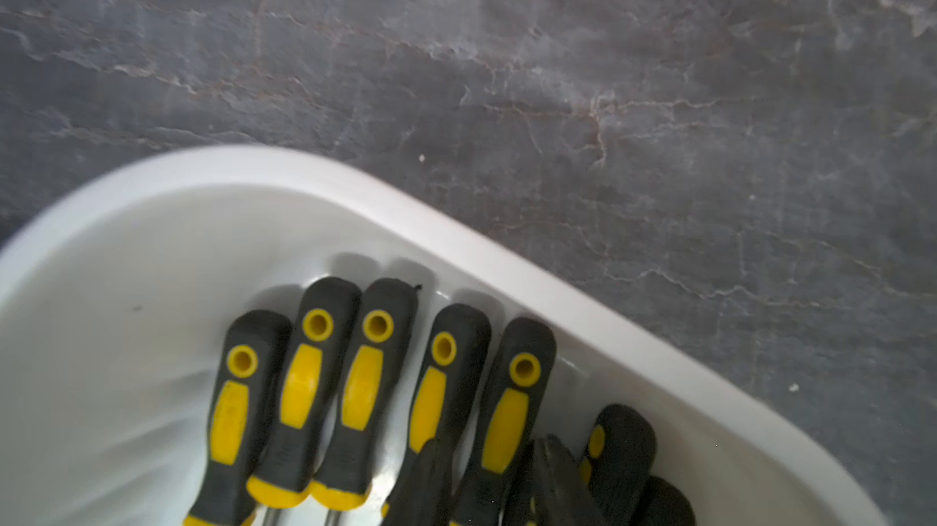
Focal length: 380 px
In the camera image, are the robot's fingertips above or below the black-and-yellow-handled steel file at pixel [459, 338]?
below
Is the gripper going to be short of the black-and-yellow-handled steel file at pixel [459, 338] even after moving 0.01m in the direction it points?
yes
